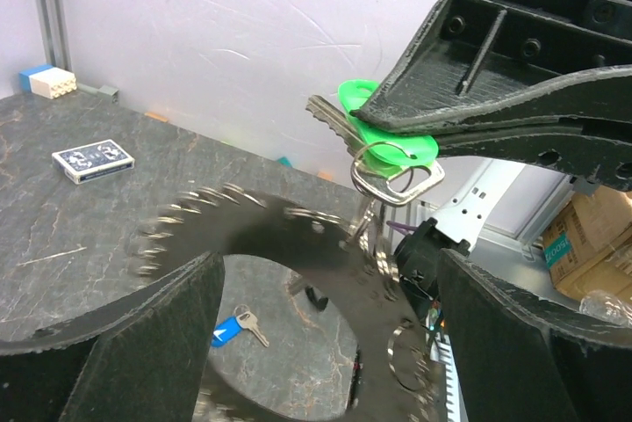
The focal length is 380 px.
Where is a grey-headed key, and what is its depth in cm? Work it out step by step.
Pixel: (247, 320)
Edge pixels: (240, 314), (268, 341)
Apparent span = √((268 - 240)² + (341 - 314)²) = 39 px
Real span ≈ 4.7 cm
Depth = focal length · real span / apparent span = 380 · 4.7 / 39 = 45.8 cm
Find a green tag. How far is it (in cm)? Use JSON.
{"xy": [420, 147], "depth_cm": 11.3}
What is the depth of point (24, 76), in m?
0.696
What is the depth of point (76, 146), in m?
0.621
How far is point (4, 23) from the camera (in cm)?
64.7
